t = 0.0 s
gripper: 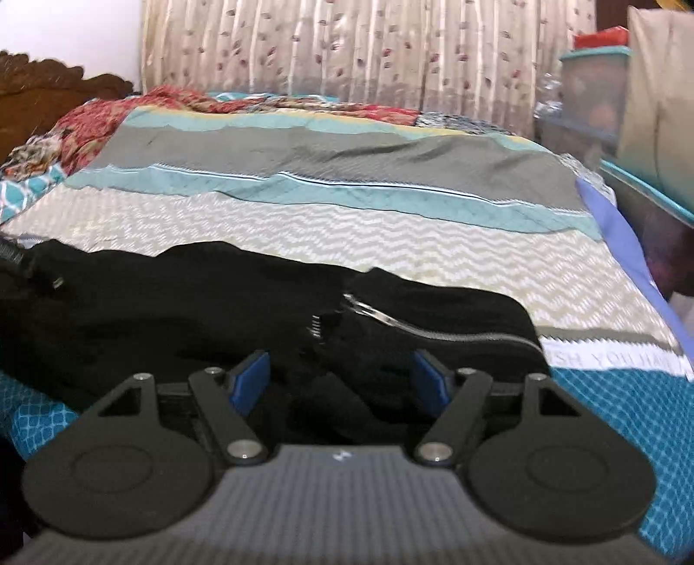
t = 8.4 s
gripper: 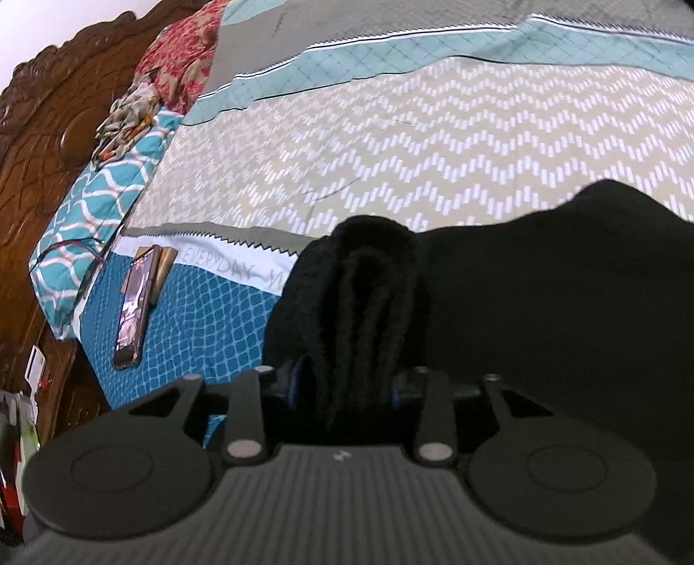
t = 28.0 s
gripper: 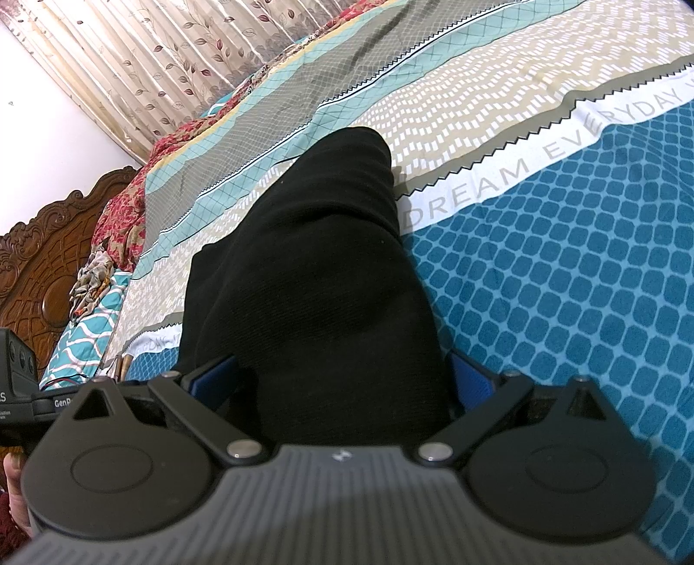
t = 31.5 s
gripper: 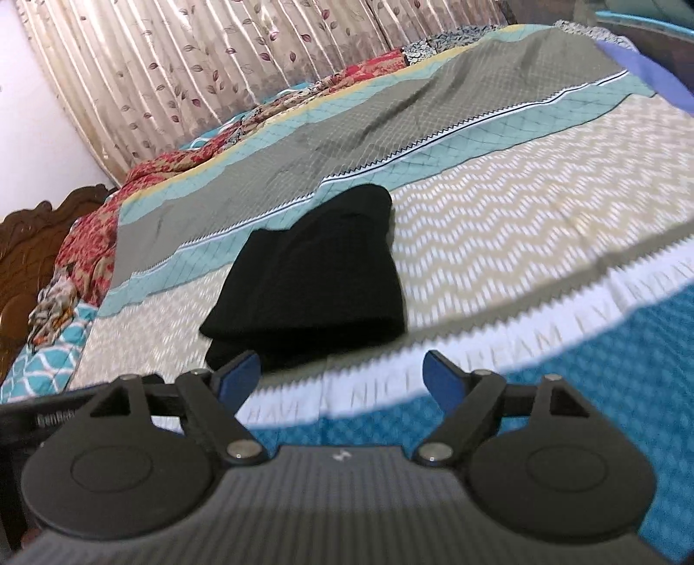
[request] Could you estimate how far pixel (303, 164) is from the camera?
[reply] That's 0.556 metres.
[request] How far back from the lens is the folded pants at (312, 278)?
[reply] Close to 0.287 metres.
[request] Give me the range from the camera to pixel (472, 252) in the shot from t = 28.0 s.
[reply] It's about 0.164 metres away.
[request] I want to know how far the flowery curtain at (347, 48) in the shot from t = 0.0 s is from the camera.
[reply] It's about 1.071 metres away.
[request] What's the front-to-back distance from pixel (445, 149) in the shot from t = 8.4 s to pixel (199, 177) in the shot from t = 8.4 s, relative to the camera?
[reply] About 0.203 metres further away.
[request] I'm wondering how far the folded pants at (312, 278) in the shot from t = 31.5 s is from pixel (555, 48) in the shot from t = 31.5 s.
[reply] Estimated: 0.574 metres.
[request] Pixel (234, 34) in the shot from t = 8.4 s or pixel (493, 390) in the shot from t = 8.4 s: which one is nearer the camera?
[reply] Pixel (493, 390) in the shot from t = 8.4 s is nearer.
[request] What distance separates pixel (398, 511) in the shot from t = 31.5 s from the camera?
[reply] Looks like 0.040 metres.
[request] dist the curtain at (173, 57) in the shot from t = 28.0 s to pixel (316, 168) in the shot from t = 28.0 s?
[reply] Roughly 1.466 metres in a straight line.
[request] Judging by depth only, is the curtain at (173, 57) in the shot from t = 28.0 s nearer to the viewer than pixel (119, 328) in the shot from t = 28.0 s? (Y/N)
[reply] N.
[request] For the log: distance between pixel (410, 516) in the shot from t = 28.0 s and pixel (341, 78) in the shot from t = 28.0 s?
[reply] Roughly 0.619 metres in a straight line.
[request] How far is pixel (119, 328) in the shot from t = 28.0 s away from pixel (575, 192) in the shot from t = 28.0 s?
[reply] 0.970 metres
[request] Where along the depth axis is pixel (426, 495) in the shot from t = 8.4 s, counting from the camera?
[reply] Roughly 0.044 metres.
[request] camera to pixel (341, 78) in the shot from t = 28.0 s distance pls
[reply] About 0.501 metres from the camera.
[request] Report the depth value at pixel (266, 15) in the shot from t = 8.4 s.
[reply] Approximately 0.574 metres.
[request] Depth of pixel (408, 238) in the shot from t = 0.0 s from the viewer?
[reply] Looks like 0.498 metres.
